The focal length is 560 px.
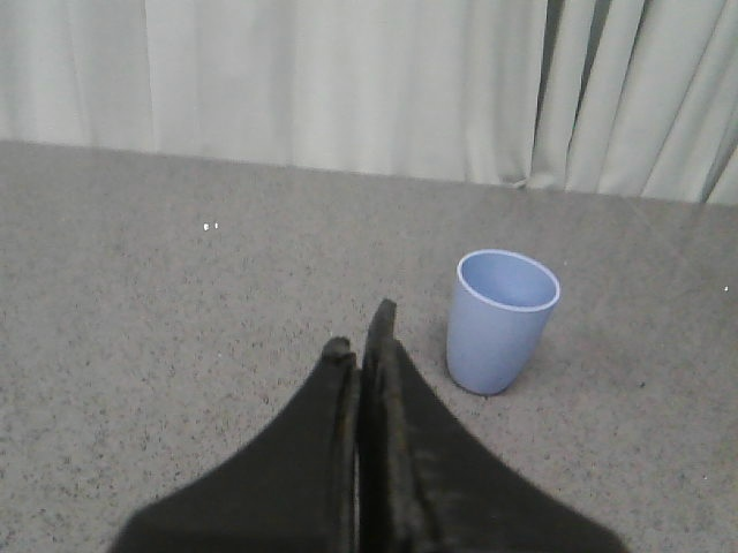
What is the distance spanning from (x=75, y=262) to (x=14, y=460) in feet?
0.746

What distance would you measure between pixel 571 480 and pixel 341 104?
1.724 feet

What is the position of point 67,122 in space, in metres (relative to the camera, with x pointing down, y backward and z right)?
(-0.168, -0.746, -0.396)

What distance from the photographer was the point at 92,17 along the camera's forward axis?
673 mm

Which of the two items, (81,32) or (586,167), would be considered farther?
(586,167)

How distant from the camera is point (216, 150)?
2.551 feet

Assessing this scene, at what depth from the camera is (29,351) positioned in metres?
0.455

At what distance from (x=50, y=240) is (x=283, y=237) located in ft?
0.771

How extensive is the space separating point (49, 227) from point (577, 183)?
2.251 ft

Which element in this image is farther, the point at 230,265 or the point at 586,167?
the point at 586,167

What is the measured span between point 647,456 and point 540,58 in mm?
483

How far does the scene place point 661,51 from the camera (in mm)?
729

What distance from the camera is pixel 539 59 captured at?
0.711m

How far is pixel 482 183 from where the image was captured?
2.691 ft

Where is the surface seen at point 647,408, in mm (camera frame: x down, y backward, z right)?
(133, -482, 234)

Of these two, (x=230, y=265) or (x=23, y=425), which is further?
(x=230, y=265)

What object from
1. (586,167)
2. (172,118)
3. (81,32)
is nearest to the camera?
(81,32)

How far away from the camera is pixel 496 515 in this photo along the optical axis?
2.43 inches

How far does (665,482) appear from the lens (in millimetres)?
421

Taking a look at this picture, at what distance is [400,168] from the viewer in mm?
809

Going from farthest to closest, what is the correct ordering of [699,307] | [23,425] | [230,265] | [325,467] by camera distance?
[699,307], [230,265], [23,425], [325,467]

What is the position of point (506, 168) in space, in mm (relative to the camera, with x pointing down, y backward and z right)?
(-118, -815, 197)

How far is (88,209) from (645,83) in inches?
28.01
